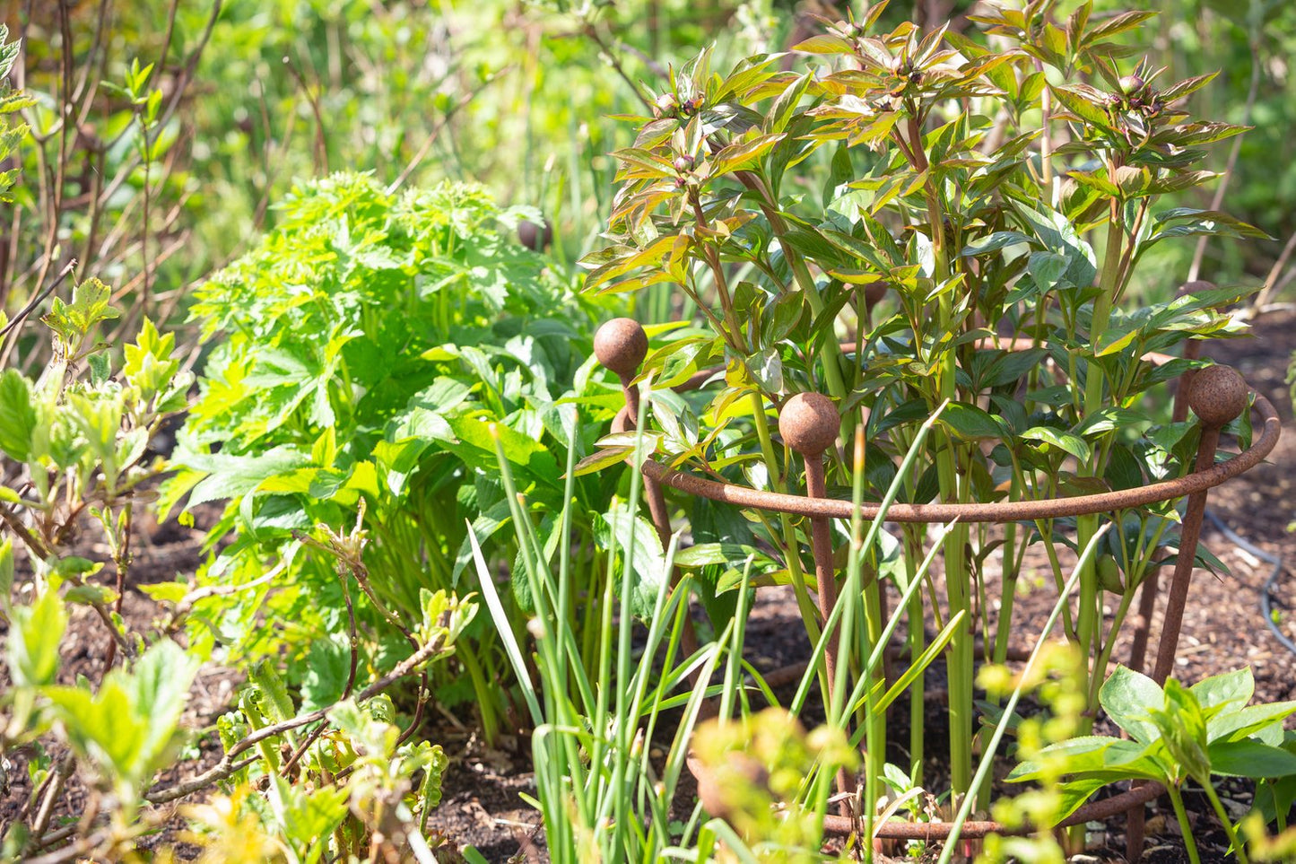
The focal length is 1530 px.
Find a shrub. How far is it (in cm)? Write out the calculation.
Position in the image: (373, 419)
Endpoints: (300, 680), (443, 186)
Size in pixels = sqrt((443 - 300)^2 + (680 - 186)^2) = 514 px
Real size: about 39.5 cm
Distance from the camera = focal length * real size / size in pixels = 1530 * 39.5 / 514 = 117.6 cm
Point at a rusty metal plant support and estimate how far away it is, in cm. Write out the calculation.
Position in the image: (818, 438)
Endpoints: (616, 427), (1191, 572)
Size in pixels = sqrt((1191 - 616)^2 + (572 - 427)^2) = 593 px
Real size: about 35.0 cm
Distance from the camera = focal length * real size / size in pixels = 1530 * 35.0 / 593 = 90.3 cm
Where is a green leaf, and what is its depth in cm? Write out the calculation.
Position in the image: (130, 718)
Endpoints: (96, 764), (180, 648)
Size in pixels = sqrt((180 - 96)^2 + (764 - 648)^2) = 143 px
Real size: about 6.4 cm
Distance from the camera = focal length * real size / size in pixels = 1530 * 6.4 / 143 = 68.5 cm
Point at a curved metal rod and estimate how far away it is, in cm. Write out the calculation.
Position in the image: (995, 508)
Endpoints: (652, 476), (1274, 445)
Size in pixels = sqrt((1274 - 652)^2 + (476 - 445)^2) = 623 px
Real size: about 36.1 cm
Distance from the camera = focal length * real size / size in pixels = 1530 * 36.1 / 623 = 88.7 cm
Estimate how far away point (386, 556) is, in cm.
118.8
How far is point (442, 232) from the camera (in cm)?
122.8
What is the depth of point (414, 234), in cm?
119.0
